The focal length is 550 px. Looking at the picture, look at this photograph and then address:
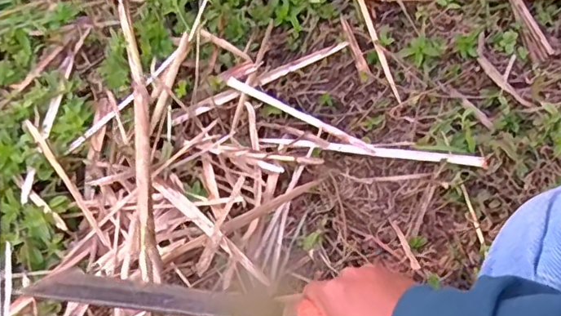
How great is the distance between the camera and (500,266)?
1.540 ft

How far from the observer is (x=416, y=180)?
2.243 ft

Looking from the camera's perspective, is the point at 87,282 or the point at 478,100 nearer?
the point at 87,282

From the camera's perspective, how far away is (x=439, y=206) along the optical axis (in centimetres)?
66.9

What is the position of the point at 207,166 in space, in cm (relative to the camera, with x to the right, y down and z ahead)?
(-9.1, 1.2, 70.2)

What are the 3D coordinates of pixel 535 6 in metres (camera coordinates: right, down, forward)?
(0.384, -0.227, 0.807)

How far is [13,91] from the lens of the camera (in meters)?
0.861

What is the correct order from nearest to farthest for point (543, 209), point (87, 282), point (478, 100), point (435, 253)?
point (543, 209) < point (87, 282) < point (435, 253) < point (478, 100)

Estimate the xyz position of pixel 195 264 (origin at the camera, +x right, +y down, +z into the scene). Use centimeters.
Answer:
(-9.7, 12.4, 63.7)

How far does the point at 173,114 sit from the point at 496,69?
46.0 centimetres

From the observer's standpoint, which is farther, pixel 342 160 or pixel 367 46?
pixel 367 46

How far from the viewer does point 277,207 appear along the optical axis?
2.177 feet

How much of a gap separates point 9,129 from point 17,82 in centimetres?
11.4

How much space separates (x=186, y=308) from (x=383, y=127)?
0.395 metres

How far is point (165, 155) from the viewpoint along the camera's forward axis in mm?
730

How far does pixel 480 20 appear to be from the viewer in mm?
800

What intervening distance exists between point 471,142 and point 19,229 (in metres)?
0.572

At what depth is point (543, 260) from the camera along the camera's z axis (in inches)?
16.78

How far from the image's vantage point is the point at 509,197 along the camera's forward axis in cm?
66.2

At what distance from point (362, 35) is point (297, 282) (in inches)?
15.37

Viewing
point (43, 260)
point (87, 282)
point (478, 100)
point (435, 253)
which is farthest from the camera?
point (478, 100)

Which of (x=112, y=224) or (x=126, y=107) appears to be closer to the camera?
(x=112, y=224)

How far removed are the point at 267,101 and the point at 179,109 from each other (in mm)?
122
